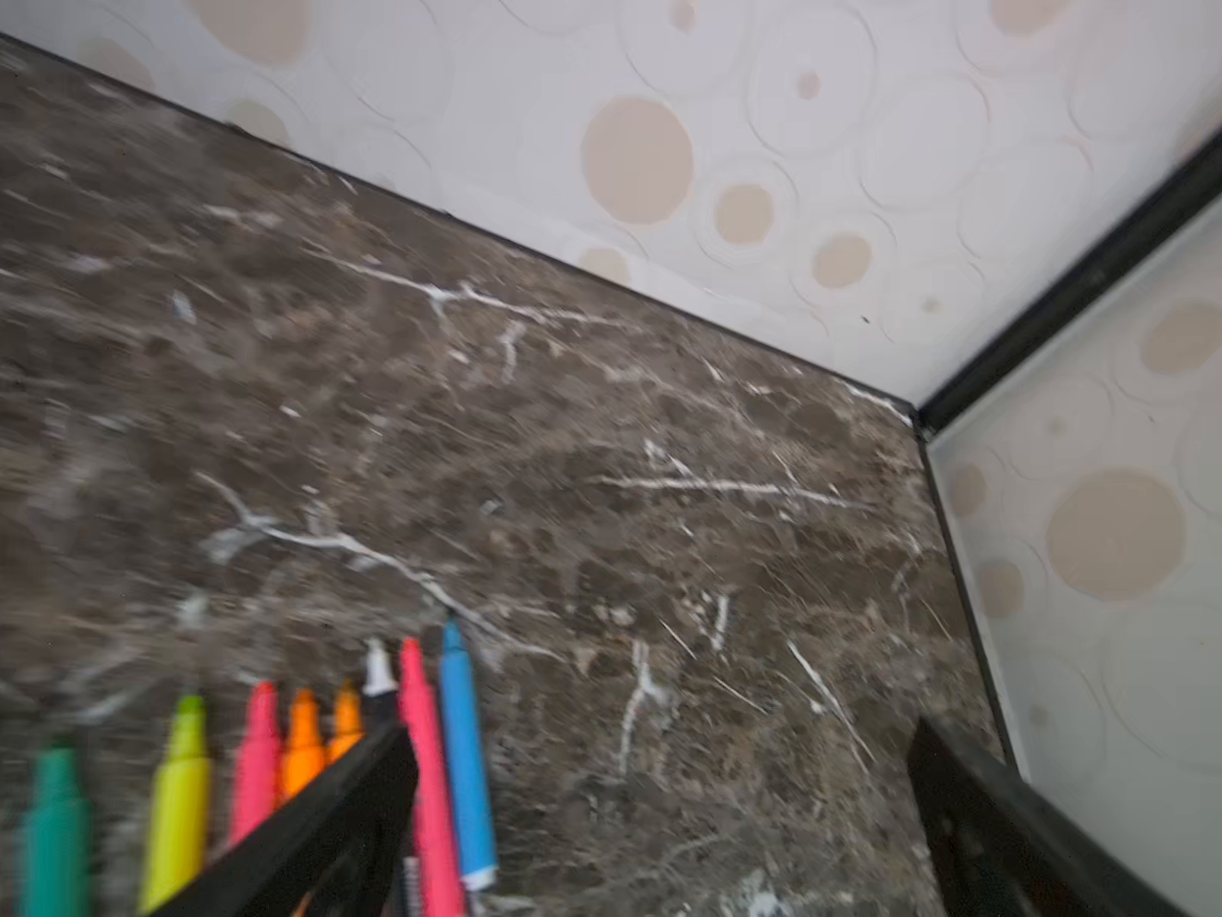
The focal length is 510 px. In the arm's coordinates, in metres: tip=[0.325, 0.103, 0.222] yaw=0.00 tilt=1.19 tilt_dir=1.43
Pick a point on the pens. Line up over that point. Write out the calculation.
Pens: pixel (302, 746)
Going straight down, the gripper lands at: (515, 850)
Offset right in the picture ≈ -0.102 m
Offset up in the picture ≈ 0.031 m
Picture right, in the arm's axes = (cos(yaw), sin(yaw)) = (cos(0.00), sin(0.00)) = (1.000, 0.000)
Picture up, in the arm's axes = (-sin(yaw), cos(yaw)) = (0.000, 1.000)
Move = offset right * picture right + offset up * picture up = -0.102 * (1.000, 0.000) + 0.031 * (0.000, 1.000) = (-0.102, 0.031) m
Goal = tip + move = (0.325, 0.103) + (-0.102, 0.031) = (0.223, 0.134) m
Length of the move = sqrt((-0.102)^2 + 0.031^2) = 0.107 m
Lined up before moving (within 0.02 m)? 0.107 >= 0.02, so no
